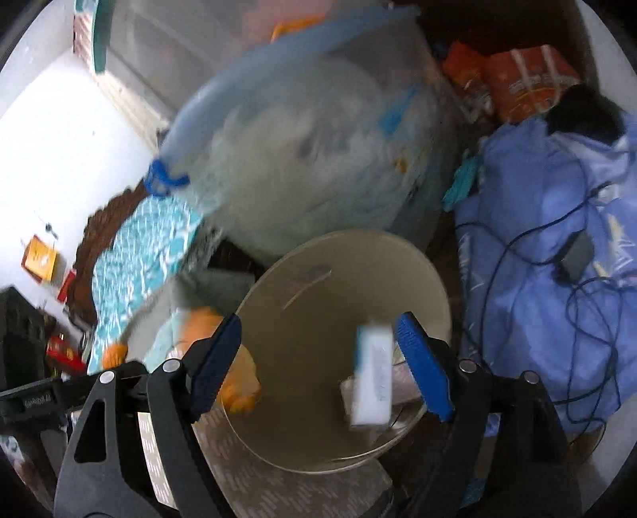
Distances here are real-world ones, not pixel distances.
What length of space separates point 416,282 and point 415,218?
0.637 feet

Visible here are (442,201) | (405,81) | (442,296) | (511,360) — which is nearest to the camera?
(442,296)

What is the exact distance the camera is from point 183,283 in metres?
0.438

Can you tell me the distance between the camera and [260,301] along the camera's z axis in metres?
0.269

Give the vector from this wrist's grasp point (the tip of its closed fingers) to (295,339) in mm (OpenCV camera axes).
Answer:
(-30, 67, 164)

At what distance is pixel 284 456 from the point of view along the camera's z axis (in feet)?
0.477

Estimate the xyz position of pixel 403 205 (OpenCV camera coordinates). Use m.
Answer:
(0.111, -0.067, 0.305)

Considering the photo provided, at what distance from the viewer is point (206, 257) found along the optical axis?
54.4cm

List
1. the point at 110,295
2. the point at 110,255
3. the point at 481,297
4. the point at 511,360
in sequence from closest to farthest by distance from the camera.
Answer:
the point at 511,360 < the point at 481,297 < the point at 110,295 < the point at 110,255

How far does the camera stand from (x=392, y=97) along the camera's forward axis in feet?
0.782

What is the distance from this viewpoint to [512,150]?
0.313 m

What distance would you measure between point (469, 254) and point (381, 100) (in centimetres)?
27.0

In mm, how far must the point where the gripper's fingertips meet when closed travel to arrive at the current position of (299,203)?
134

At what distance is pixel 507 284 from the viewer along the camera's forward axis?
0.885ft

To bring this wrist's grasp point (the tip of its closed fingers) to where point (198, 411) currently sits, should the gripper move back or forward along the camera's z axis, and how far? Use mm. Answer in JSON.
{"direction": "back", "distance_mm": 70}

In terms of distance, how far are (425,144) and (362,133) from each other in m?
0.166

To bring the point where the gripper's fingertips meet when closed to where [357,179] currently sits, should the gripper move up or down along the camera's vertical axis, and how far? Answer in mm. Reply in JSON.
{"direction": "up", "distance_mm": 111}

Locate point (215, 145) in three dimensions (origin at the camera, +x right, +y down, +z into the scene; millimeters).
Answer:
(-94, -101, 194)

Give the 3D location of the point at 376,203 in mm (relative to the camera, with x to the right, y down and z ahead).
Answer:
(64, -59, 263)

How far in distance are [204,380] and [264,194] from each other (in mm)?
197

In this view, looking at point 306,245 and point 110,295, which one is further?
point 110,295

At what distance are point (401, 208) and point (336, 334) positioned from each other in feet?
0.617

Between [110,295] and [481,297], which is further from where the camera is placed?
[110,295]

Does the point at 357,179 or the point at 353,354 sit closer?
the point at 357,179

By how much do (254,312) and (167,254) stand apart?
0.456 metres

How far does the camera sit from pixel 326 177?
0.686ft

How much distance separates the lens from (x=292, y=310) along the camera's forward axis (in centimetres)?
29.0
